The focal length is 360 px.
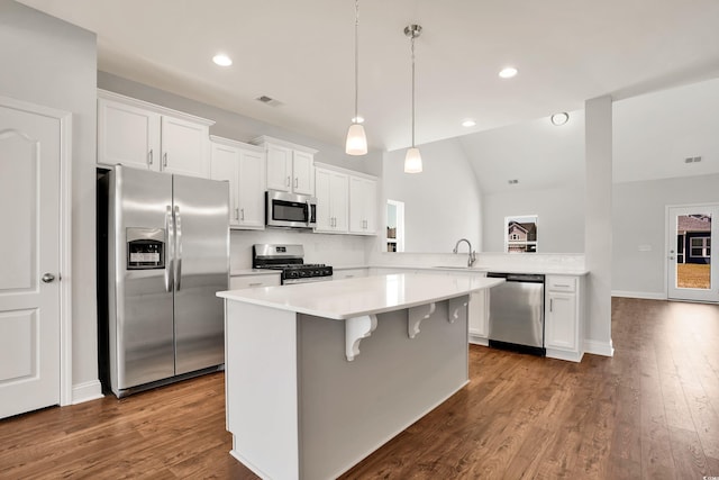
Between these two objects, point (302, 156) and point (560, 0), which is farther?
point (302, 156)

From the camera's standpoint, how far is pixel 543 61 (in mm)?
3066

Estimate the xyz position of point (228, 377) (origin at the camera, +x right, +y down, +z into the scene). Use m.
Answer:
(-0.75, 0.79, 2.05)

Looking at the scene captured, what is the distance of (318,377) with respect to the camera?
171 cm

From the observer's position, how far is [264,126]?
4.66 m

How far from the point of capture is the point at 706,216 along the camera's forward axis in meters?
7.30

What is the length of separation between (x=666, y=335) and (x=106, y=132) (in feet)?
21.9

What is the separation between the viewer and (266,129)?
469 centimetres

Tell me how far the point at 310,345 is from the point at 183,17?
244 centimetres

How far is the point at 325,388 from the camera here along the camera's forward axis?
1.75 m

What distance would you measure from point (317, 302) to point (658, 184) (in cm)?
913

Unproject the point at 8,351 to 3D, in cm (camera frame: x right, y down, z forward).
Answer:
(-233, 74, 237)

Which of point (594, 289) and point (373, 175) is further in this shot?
point (373, 175)

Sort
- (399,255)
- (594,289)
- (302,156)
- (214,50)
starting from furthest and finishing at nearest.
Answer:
(399,255) > (302,156) > (594,289) > (214,50)

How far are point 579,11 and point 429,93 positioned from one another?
4.92 ft

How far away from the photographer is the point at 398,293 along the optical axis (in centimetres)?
192

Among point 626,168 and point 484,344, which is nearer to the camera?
point 484,344

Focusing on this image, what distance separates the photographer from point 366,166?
6145 mm

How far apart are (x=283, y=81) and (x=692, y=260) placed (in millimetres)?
8840

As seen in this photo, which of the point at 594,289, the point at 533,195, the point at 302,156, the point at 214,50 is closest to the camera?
the point at 214,50

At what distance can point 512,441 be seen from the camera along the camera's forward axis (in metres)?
2.14

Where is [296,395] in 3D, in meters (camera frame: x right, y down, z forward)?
(-0.29, 0.70, 1.61)

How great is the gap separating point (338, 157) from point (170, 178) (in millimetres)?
3106
